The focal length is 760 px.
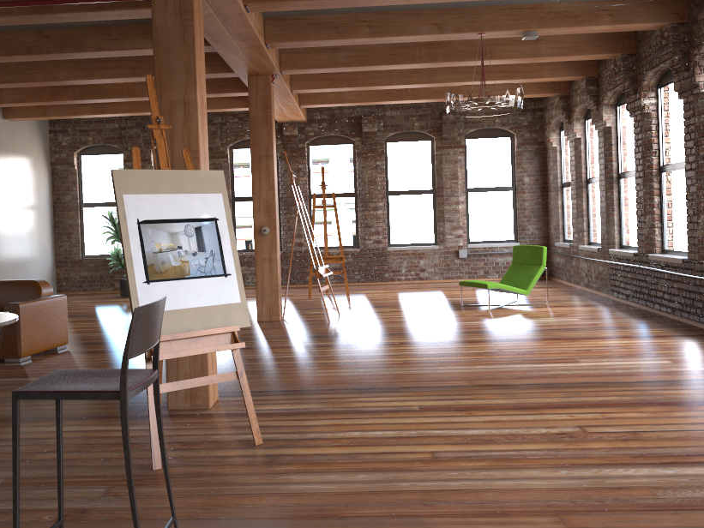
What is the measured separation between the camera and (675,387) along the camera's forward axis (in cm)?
538

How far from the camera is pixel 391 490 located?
3.51m

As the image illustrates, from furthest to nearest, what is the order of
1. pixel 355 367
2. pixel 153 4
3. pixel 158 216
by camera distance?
pixel 355 367 → pixel 153 4 → pixel 158 216

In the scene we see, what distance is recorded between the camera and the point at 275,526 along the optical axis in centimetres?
314

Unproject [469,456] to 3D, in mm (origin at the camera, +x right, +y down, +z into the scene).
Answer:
(602, 988, 3980)

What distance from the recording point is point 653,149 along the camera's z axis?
9.21 metres

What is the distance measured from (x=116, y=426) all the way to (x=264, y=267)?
190 inches

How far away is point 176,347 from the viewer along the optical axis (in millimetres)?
4086

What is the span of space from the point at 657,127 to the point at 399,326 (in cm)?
392

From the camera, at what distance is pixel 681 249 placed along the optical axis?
28.8ft

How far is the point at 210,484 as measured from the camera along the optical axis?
3650 mm

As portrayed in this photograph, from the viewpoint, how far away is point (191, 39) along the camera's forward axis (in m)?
4.96

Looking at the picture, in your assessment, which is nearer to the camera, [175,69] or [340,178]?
[175,69]

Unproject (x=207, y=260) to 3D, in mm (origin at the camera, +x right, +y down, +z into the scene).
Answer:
(-823, -22, 4313)

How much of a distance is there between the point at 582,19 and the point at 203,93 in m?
4.49

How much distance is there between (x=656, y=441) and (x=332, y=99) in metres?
9.07

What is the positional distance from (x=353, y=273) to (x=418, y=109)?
3.28 meters

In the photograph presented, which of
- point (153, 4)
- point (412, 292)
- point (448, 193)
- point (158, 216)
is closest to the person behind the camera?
point (158, 216)

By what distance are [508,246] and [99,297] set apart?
296 inches

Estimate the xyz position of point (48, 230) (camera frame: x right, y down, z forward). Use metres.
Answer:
(-5.72, -0.64, 14.08)

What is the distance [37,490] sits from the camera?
3.62 metres

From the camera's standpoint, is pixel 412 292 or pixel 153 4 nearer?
pixel 153 4
